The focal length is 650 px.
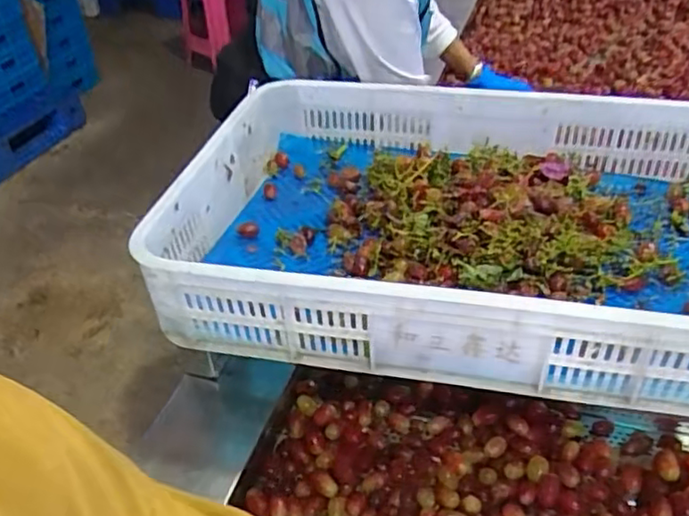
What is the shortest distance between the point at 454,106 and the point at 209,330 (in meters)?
0.41

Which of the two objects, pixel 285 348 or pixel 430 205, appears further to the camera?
pixel 430 205

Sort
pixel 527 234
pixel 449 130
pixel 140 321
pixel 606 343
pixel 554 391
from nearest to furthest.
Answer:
pixel 606 343 → pixel 554 391 → pixel 527 234 → pixel 449 130 → pixel 140 321

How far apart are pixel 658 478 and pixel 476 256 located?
30.1 centimetres

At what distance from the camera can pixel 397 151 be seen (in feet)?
2.72

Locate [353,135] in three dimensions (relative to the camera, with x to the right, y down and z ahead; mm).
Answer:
(12, -156, 848)

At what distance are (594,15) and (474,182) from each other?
1461 millimetres

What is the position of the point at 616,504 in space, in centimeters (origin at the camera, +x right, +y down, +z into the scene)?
(27.7, 25.1, 63.1)

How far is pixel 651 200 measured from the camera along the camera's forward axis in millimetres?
747

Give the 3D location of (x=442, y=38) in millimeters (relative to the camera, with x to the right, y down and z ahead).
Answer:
(187, -412, 1261)

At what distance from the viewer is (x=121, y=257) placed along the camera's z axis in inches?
82.84

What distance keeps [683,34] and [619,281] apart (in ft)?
4.77

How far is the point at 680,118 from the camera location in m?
0.76

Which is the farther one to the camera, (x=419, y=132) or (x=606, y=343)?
(x=419, y=132)

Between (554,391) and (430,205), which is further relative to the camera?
(430,205)

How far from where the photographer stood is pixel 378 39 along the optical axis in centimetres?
89.8

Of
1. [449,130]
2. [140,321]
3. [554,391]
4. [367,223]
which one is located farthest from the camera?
[140,321]

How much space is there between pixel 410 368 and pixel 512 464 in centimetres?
18.4

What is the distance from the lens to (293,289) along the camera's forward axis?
53.2cm

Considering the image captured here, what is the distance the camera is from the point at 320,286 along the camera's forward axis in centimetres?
52.3

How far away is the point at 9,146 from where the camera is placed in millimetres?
2524

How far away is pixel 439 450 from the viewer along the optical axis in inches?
27.11

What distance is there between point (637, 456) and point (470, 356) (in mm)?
281
